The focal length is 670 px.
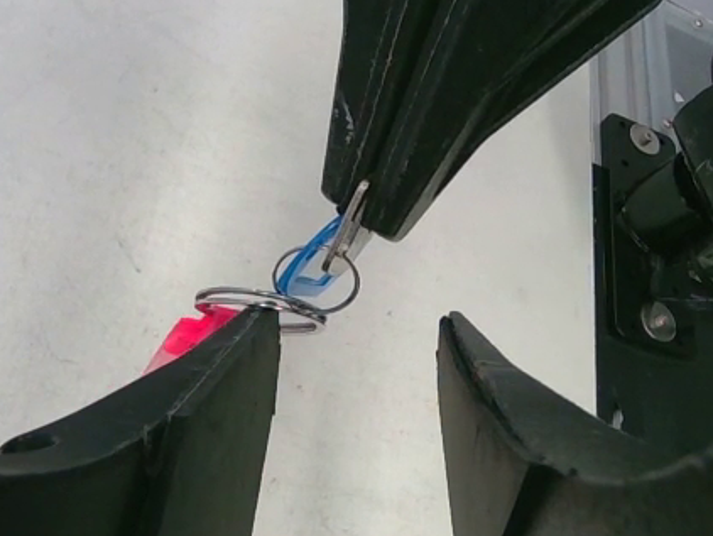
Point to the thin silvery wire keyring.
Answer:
(264, 300)

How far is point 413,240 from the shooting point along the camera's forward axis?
1.359ft

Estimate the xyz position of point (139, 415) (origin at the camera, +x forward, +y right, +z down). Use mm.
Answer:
(85, -27, 18)

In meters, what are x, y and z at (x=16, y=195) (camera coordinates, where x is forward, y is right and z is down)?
(0.341, -0.173, -0.037)

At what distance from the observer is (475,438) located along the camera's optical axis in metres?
0.088

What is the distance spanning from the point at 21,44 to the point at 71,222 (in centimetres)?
11.6

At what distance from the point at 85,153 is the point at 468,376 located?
31.9 centimetres

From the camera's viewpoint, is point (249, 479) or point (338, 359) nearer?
point (249, 479)

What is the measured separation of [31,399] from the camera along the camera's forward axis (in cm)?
30.6

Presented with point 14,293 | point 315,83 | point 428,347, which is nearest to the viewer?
point 14,293

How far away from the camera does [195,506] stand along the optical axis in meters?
0.088

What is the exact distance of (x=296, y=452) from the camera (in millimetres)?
338

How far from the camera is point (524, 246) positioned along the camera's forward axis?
445 mm

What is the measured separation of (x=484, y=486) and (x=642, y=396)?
1.289 ft

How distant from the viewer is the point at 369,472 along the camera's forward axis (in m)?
0.346

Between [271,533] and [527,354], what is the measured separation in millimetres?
188

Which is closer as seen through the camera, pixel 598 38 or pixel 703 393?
pixel 598 38

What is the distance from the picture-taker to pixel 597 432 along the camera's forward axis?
8.0 centimetres
